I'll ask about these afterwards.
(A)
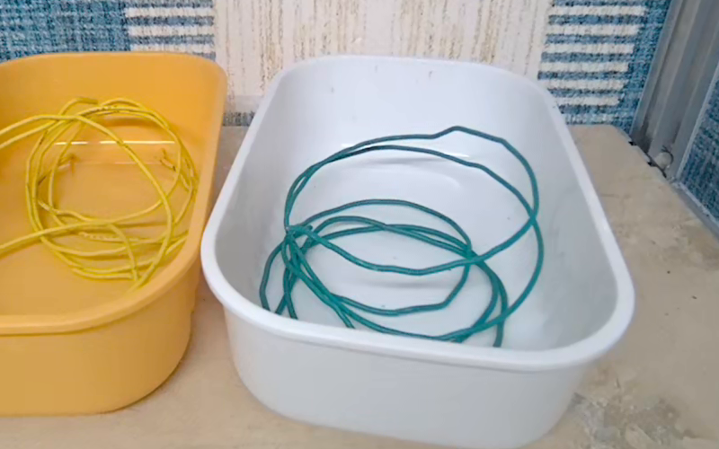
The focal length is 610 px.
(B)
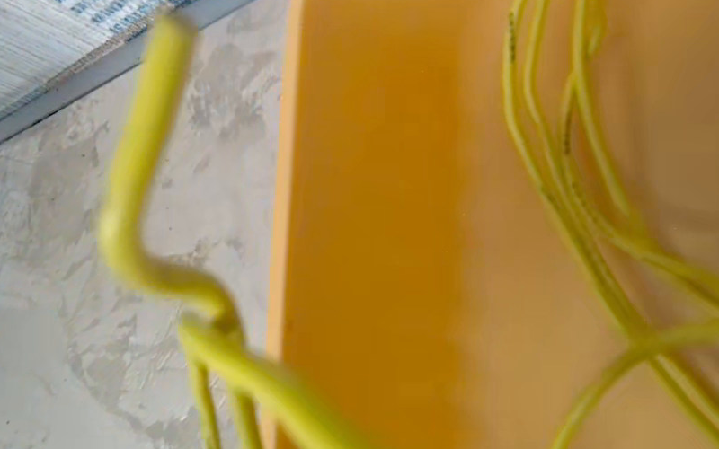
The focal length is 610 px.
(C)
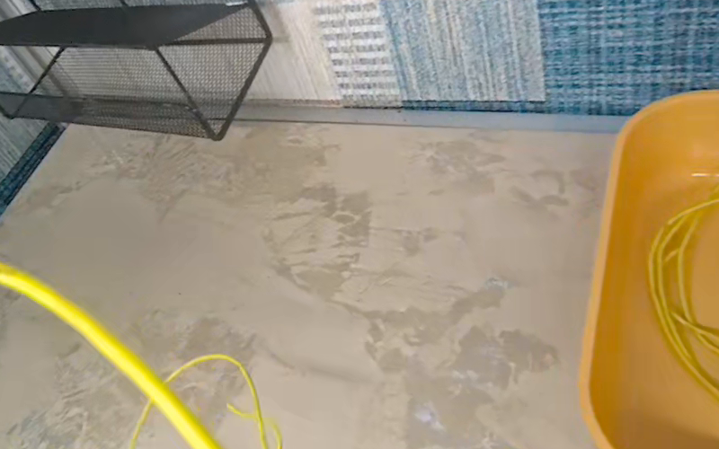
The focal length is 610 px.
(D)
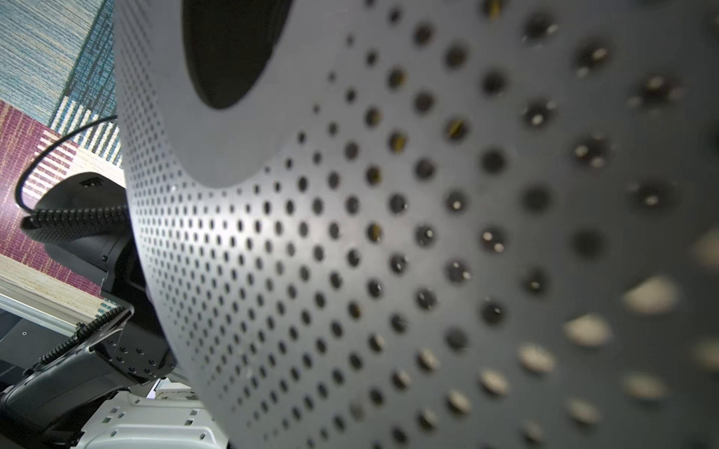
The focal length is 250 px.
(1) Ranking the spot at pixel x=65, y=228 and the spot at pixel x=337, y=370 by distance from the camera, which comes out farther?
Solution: spot at pixel x=65, y=228
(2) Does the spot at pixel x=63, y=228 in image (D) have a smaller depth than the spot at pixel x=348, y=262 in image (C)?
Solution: Yep
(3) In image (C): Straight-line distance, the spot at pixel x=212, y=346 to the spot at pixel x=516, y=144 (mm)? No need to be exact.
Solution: 295
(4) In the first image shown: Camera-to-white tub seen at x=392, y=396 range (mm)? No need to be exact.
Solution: 227
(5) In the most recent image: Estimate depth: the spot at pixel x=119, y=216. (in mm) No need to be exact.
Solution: 180
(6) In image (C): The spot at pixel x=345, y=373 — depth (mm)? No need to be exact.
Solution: 445
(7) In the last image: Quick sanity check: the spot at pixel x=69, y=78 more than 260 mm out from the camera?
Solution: Yep
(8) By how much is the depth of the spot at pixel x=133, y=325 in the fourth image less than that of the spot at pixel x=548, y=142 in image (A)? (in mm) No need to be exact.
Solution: 152
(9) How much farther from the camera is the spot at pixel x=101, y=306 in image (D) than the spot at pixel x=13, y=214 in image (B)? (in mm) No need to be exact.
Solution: 126
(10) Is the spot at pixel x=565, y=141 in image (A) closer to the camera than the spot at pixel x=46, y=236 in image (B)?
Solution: Yep
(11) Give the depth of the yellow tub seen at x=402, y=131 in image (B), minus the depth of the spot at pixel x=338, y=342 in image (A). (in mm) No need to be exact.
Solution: -49
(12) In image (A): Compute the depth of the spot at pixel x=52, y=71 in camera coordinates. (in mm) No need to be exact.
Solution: 381
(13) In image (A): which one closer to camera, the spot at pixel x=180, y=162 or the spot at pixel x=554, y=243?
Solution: spot at pixel x=554, y=243
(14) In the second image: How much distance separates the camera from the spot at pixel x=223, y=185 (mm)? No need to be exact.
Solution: 265
